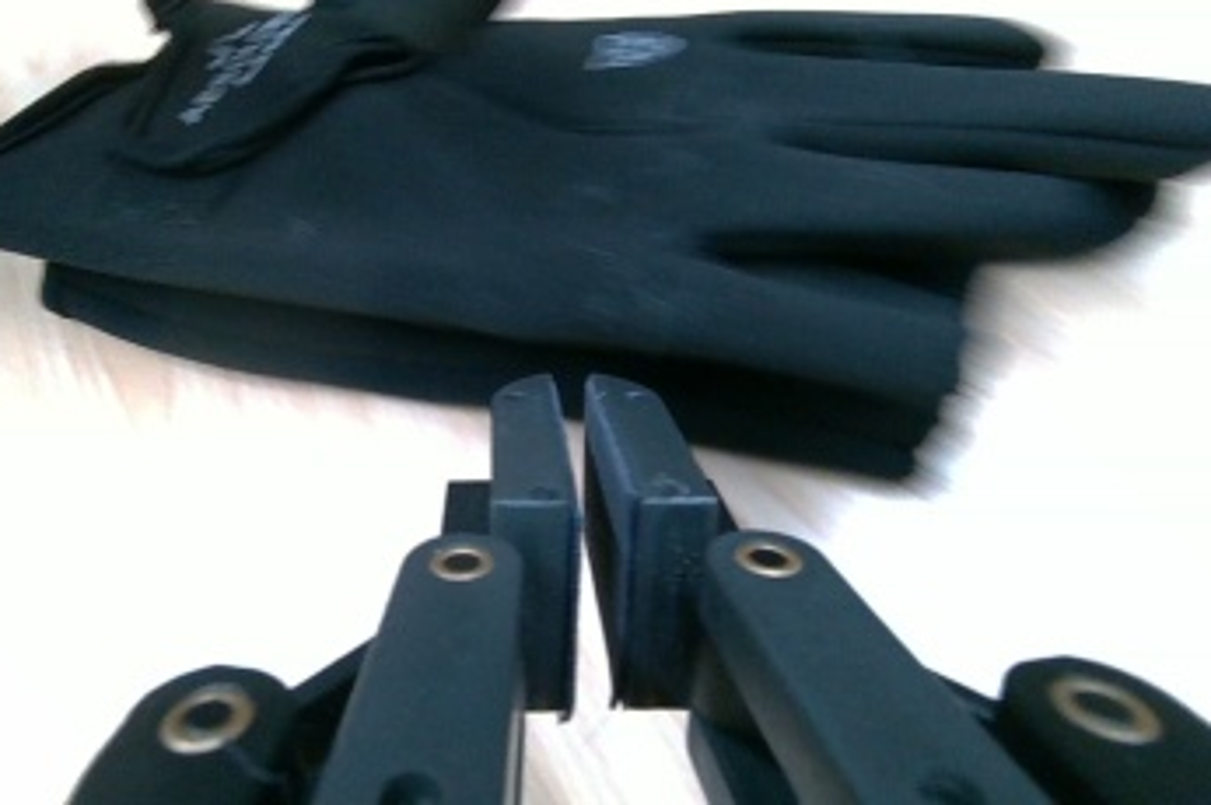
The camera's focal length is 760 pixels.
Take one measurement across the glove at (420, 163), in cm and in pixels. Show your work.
True size ≈ 22.6 cm
Opposite edges: (29, 112), (1077, 251)
Apparent size = √((1077 - 29)² + (251 - 112)²) = 1057 px
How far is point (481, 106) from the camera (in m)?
0.15
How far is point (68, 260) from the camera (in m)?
0.15
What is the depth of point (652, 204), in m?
0.13
